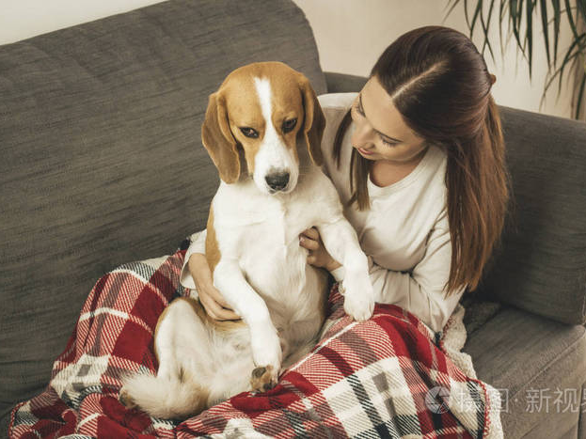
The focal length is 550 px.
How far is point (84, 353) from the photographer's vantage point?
135 cm

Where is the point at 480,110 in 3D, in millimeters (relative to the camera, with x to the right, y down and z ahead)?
(420, -245, 1227)

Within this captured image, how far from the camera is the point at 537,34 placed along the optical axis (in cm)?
303

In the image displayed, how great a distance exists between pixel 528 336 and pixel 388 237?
0.47m

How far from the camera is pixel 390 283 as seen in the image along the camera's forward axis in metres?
1.42

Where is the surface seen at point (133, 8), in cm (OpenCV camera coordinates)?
(-53, -70, 185)

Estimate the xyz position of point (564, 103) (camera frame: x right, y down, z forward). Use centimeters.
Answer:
(169, -72, 339)

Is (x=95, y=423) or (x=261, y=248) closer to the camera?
(x=95, y=423)

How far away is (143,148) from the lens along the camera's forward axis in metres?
1.50

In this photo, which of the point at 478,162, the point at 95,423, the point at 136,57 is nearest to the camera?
the point at 95,423

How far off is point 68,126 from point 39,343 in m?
0.56

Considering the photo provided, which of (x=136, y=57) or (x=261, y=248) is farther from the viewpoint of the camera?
(x=136, y=57)

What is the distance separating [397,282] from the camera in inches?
56.7

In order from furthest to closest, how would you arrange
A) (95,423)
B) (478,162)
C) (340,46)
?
(340,46) > (478,162) > (95,423)

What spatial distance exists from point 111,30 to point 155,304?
2.63 ft

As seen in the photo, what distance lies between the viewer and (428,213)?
1424mm

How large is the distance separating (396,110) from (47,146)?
86 cm

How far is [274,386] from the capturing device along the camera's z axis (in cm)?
114

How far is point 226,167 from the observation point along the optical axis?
1241mm

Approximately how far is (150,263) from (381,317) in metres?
0.65

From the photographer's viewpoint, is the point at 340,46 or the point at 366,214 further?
the point at 340,46

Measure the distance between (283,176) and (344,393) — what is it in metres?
0.46

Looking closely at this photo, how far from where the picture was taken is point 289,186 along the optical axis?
3.87 ft
